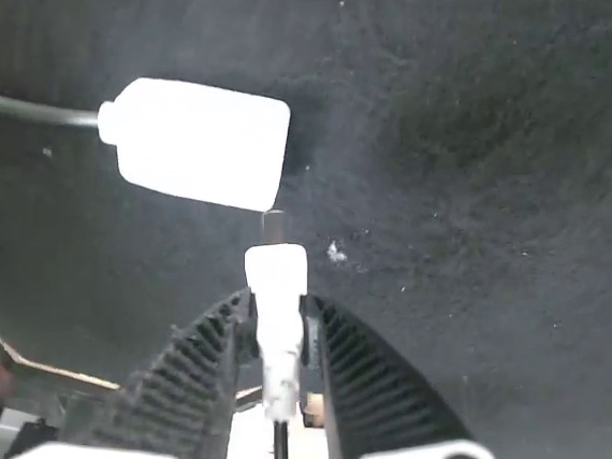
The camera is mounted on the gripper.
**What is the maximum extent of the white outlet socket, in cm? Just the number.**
5.6

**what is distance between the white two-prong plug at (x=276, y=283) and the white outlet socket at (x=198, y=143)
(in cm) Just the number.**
4.6

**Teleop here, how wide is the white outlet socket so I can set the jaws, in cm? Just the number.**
3.4

